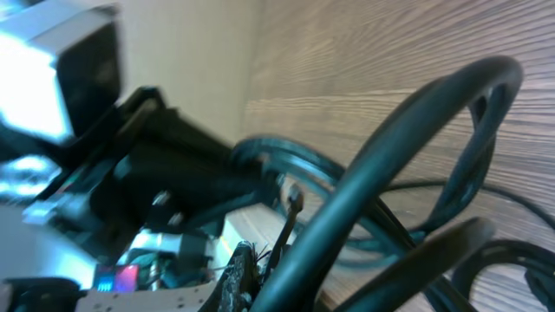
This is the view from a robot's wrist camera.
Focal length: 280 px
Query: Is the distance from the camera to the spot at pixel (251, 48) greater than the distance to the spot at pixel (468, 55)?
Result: Yep.
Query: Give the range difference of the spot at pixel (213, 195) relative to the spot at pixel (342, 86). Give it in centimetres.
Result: -36.4
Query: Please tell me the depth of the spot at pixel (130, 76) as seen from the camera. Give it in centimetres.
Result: 80.7
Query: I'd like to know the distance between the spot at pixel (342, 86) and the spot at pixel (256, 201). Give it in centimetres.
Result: 41.3
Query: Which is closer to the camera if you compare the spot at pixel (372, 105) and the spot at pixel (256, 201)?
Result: spot at pixel (256, 201)
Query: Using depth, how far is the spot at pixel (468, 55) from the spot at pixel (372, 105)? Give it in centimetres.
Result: 14.6
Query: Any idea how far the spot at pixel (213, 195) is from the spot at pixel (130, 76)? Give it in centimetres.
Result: 79.7
